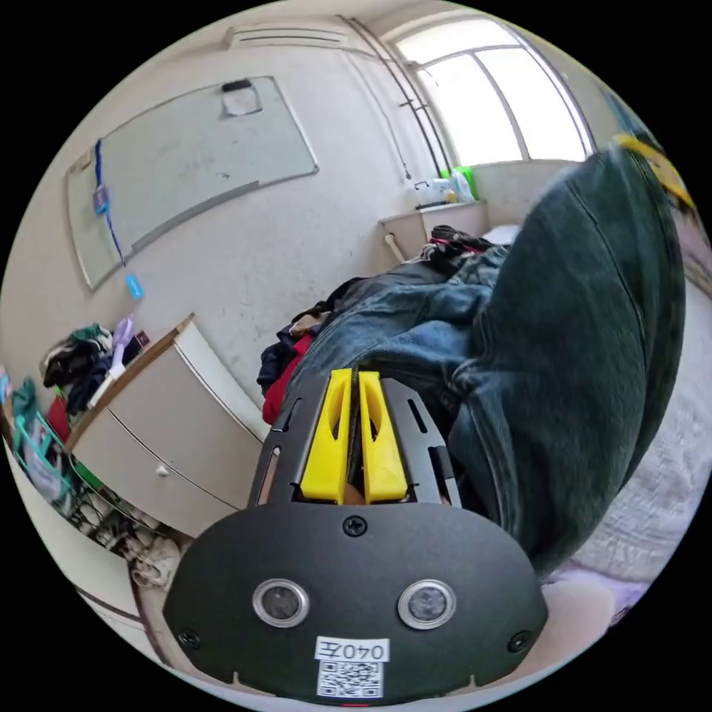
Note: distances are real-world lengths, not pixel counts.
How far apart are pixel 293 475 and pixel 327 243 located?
1.28 meters

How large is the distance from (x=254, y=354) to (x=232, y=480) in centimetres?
63.7

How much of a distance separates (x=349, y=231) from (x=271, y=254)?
0.53 meters

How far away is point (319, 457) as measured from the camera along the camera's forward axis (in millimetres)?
72

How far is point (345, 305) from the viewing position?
0.44 meters

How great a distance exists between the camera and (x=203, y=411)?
0.49 metres

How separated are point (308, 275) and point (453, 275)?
2.839ft

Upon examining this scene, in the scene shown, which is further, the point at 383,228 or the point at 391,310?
the point at 383,228

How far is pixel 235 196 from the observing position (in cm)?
73.0

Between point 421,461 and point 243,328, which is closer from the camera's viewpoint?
point 421,461

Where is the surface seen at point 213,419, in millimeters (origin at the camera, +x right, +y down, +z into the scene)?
(-421, 164, 507)

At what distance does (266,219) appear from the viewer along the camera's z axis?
2.833 ft

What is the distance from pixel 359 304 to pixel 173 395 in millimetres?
545

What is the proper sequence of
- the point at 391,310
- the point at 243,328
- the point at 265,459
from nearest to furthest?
the point at 265,459 → the point at 391,310 → the point at 243,328

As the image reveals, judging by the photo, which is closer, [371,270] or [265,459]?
[265,459]

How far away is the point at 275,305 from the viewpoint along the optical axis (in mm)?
1023

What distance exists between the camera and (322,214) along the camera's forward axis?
103.1cm

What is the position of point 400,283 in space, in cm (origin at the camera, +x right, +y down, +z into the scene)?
(9.1, -17.2, 42.8)

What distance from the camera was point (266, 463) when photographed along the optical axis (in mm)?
68

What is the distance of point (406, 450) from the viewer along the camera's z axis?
0.07 metres

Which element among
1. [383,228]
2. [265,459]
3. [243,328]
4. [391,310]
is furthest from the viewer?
[383,228]

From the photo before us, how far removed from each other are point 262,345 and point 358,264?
0.78 meters

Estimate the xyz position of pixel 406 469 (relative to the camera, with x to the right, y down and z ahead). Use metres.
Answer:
(0.017, 0.038, 0.067)
